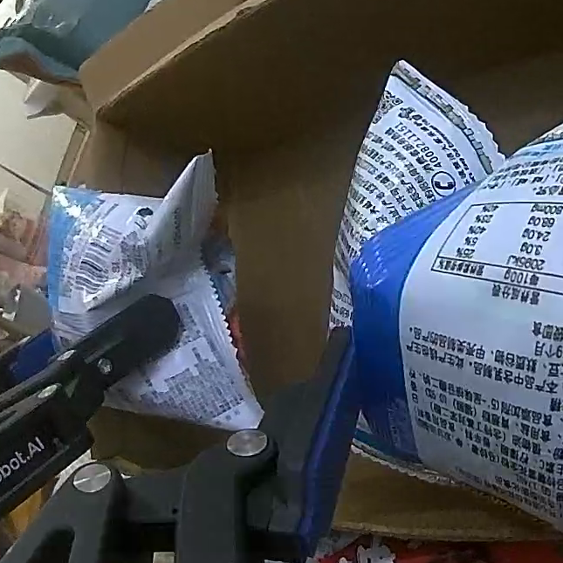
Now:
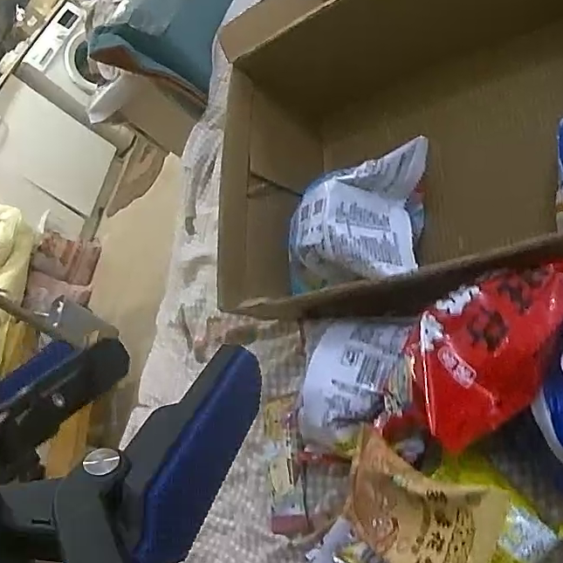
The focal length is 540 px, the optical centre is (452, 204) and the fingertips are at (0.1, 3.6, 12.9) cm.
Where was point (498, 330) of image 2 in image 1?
out of view
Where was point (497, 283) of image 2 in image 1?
[425, 560]
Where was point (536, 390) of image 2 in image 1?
out of view
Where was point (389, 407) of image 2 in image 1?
out of view
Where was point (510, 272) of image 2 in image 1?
[443, 550]
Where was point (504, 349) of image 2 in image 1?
out of view
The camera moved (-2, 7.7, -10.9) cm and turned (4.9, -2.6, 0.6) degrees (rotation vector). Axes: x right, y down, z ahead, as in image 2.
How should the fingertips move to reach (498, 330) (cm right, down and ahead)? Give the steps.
Match in image 1: out of view, so can't triangulate
Estimated depth ≈ 21.7 cm
Right of the camera = (x − centre x) × depth ÷ focal length = (498 − 452) × 21.7 ÷ 540 = 1.8 cm
Down from the camera = (y − centre y) × depth ÷ focal length = (330 − 204) × 21.7 ÷ 540 = 5.1 cm
From the fingertips = (right, down, depth) − fingertips = (1.8, 5.1, 21.7) − (0.1, 3.6, 12.9) = (1.7, 1.5, 8.8) cm
Between the fingers? no
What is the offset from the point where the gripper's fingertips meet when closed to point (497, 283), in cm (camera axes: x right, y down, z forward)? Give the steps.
Match in image 1: (425, 560)
Lens distortion: too large to triangulate
Estimated depth ≈ 22.7 cm
Right of the camera = (x − centre x) × depth ÷ focal length = (497 − 452) × 22.7 ÷ 540 = 1.9 cm
Down from the camera = (y − centre y) × depth ÷ focal length = (283 − 204) × 22.7 ÷ 540 = 3.3 cm
From the fingertips = (right, down, depth) − fingertips = (1.9, 3.3, 22.7) − (0.1, 3.6, 12.9) = (1.8, -0.3, 9.8) cm
Between the fingers? no
